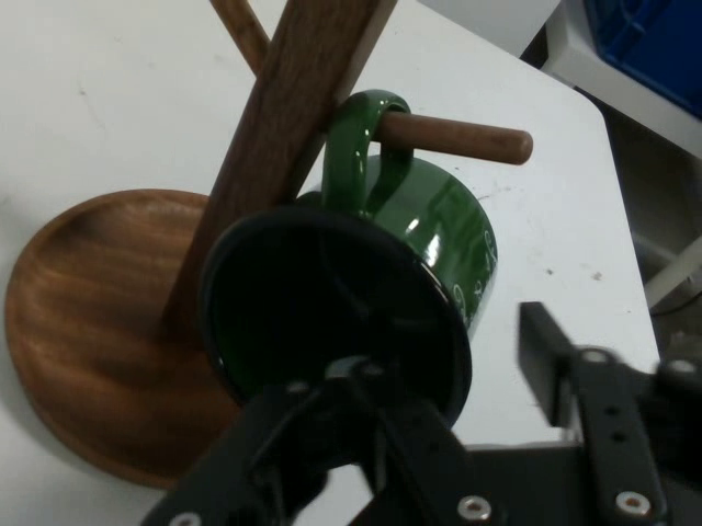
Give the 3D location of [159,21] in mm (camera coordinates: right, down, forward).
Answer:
(-120, -152, 420)

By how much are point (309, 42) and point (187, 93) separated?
0.235 m

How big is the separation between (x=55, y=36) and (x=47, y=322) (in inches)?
7.78

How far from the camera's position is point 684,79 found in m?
1.066

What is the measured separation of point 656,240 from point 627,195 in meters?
0.117

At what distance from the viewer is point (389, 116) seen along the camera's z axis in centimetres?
18.7

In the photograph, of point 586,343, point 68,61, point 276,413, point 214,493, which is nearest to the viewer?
point 214,493

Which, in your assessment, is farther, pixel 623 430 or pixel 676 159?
pixel 676 159

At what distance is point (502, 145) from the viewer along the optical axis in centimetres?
17.7

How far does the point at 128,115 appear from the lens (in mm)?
354

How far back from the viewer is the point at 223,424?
0.822 feet

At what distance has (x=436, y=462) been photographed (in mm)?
104

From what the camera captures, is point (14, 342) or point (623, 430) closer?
point (623, 430)

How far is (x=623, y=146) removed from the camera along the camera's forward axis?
1480 mm

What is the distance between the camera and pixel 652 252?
1.268 m

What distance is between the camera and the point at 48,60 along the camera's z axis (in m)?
0.352

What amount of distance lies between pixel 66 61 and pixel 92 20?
4.7 cm

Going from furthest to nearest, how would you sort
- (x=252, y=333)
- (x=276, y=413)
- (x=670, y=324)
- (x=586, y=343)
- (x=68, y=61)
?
(x=670, y=324)
(x=586, y=343)
(x=68, y=61)
(x=252, y=333)
(x=276, y=413)

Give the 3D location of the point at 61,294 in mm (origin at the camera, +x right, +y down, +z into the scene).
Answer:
(-109, 12, 253)

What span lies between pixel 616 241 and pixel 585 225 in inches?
1.22

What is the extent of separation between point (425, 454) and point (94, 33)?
0.358 m

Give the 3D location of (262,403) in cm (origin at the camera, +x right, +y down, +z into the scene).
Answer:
(-1.8, 2.9, 13.7)

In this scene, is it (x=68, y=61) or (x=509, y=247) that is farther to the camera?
(x=509, y=247)
